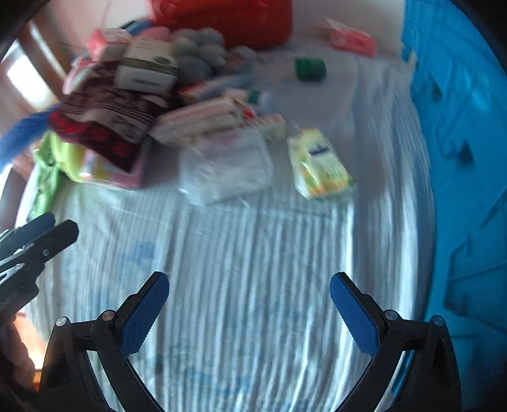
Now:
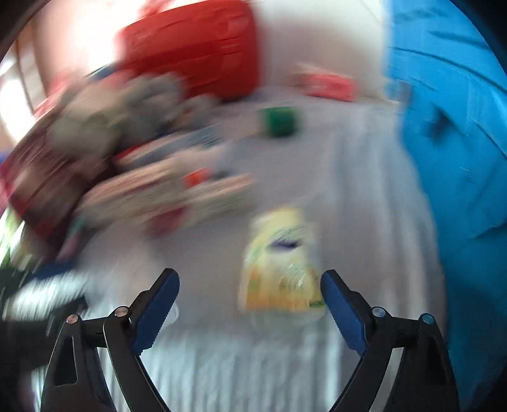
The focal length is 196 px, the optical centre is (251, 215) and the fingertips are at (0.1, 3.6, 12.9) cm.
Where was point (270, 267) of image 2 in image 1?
[315, 165]
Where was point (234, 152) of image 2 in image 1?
[271, 92]
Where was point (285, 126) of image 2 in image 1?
[313, 73]
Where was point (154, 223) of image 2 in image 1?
[216, 144]
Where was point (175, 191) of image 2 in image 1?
[232, 120]
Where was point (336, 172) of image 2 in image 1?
[354, 111]
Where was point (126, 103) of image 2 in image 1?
[183, 50]
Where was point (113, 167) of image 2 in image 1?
[175, 101]
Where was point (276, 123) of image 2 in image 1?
[306, 70]
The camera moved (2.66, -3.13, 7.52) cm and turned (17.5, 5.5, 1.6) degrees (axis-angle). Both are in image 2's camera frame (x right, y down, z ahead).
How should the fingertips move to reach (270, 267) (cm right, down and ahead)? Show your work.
Same point in image 1: (315, 165)
Lens distortion: too large to triangulate
Depth by eye ≈ 11.1 cm
Right of the camera = (x - centre x) · depth / focal length = (270 - 251) · 11.1 / 196 = 1.1 cm
Down from the camera = (y - centre y) · depth / focal length = (267 - 215) · 11.1 / 196 = 2.9 cm
Offset = (right, down, depth) - fingertips = (1.1, 2.9, 11.1) - (0.1, 3.6, 12.9) = (1.0, -0.7, -1.8) cm
Between the fingers? maybe
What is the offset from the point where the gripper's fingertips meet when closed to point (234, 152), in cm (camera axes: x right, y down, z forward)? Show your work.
Same point in image 1: (271, 92)
Lens distortion: too large to triangulate
Depth by eye ≈ 24.3 cm
Right of the camera ≈ -2.2 cm
Down from the camera ≈ -8.1 cm
Offset = (right, down, depth) - fingertips = (-2.2, -8.1, 24.3) - (0.1, 3.6, 12.9) = (-2.3, -11.7, 11.4) cm
Between the fingers? no
